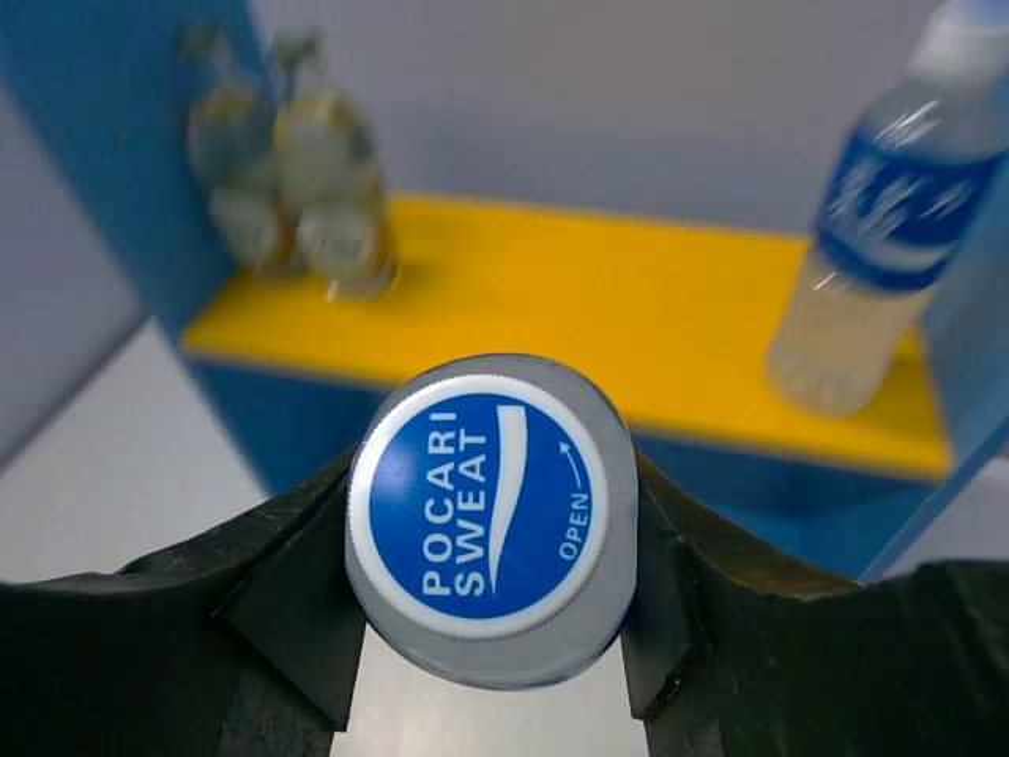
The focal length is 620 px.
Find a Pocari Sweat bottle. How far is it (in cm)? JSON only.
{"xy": [923, 153], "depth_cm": 25.3}
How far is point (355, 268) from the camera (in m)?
0.403
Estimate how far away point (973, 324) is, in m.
0.345
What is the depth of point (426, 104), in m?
0.574
